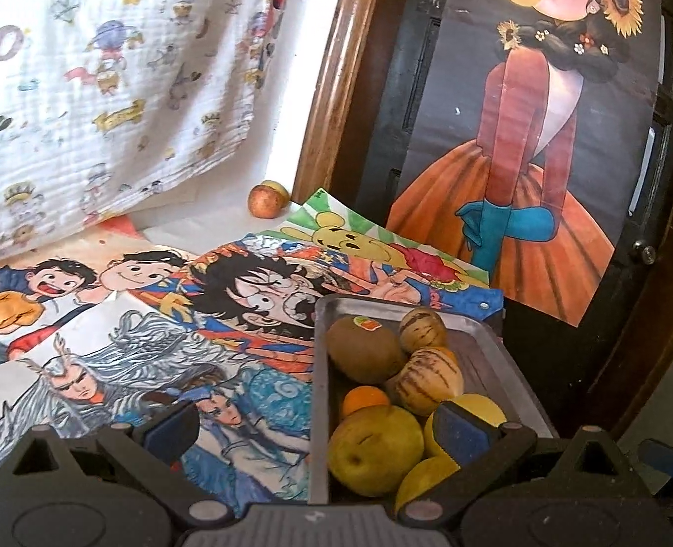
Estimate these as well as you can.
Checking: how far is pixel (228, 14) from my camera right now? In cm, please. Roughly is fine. I'd say 43 cm.
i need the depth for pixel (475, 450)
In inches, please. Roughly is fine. Roughly 4 in.
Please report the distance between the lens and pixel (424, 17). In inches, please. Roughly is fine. Approximately 29 in.
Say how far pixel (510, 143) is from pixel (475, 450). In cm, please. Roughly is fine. Straight line: 85 cm.
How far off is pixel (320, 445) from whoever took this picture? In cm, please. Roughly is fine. It's roughly 20 cm from the lens.
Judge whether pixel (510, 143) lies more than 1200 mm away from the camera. no
